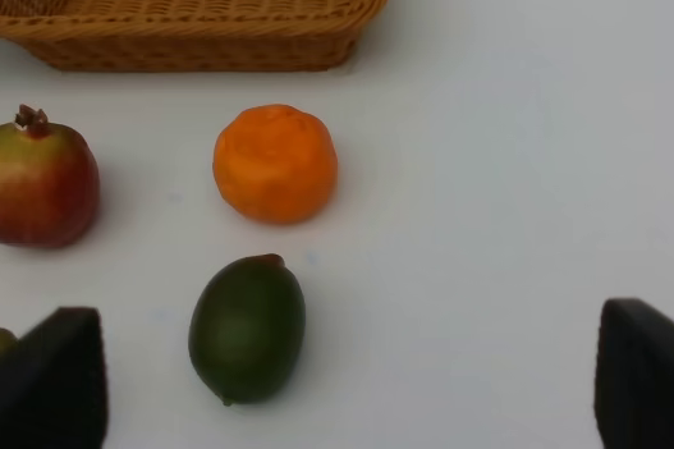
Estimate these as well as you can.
### Rotating the image by a full turn, which half holds the light tan wicker basket @ (187, 46), right or left?
Left

### For a close-range photo scan at the same distance, which of the light tan wicker basket @ (187, 46) or the green oval lime would take fewer shots to cover completely?
The green oval lime

### If each had a box made to fit it snugly and you swapped their boxes, which would rattle around loosely, the light tan wicker basket @ (187, 46) or the green oval lime?
The green oval lime

